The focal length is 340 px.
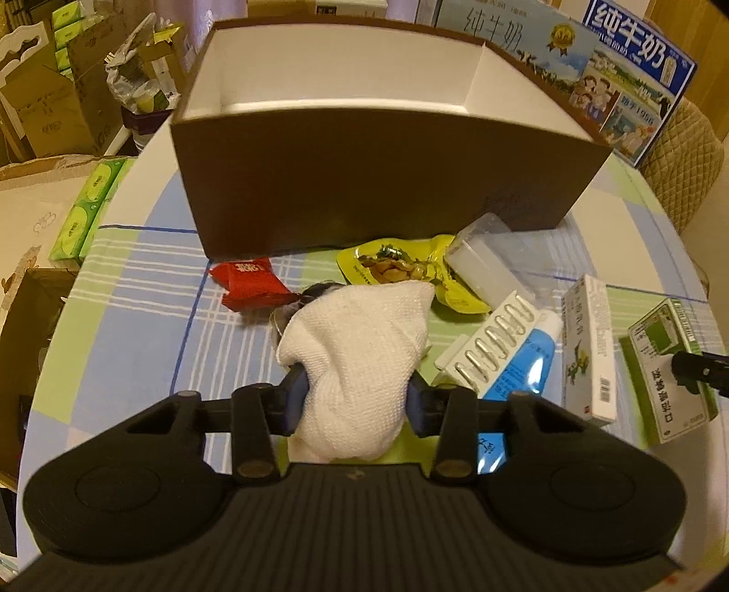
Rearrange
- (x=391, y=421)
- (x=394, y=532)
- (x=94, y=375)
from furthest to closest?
(x=94, y=375) > (x=391, y=421) > (x=394, y=532)

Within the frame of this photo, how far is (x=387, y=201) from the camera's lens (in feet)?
0.752

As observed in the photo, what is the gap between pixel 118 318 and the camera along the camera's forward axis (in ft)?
0.666

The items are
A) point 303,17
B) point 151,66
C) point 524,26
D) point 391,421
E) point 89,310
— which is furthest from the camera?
point 151,66

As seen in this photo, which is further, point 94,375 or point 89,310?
point 89,310

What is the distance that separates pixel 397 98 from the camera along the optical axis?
401mm

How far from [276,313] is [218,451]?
0.290ft

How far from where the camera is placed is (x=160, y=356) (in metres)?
0.195

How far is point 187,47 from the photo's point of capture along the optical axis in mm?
697

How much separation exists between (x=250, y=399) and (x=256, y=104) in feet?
1.253

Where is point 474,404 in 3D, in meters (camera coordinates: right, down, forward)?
(0.033, 0.032, 0.088)

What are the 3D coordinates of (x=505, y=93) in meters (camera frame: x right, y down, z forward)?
(0.182, -0.240, 0.337)

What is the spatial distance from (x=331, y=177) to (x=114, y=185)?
1.817 ft

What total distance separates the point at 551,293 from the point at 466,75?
0.317m

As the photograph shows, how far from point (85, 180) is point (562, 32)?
105.4cm

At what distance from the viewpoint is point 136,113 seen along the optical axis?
2.319 feet

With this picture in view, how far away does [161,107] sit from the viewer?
0.723 m

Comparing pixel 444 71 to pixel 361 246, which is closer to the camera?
pixel 361 246

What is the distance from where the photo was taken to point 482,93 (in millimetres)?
380

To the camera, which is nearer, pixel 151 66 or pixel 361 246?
pixel 361 246

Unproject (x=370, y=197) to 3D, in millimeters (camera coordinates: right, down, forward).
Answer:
(10, -62, 223)

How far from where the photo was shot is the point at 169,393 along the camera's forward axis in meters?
0.183

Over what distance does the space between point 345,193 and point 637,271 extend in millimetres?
366
